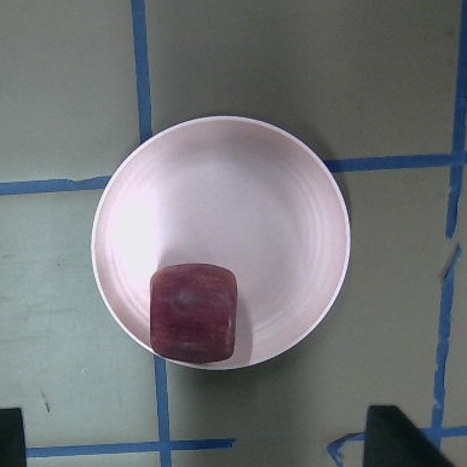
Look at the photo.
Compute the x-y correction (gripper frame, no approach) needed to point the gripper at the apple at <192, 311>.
Right: 1.1 cm; down: 2.9 cm.
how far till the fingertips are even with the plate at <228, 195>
30.2 cm.
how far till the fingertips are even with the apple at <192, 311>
23.3 cm.
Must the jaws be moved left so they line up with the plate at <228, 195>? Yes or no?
No.
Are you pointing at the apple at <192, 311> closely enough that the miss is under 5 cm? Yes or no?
Yes.
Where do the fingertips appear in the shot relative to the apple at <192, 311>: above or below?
Below.
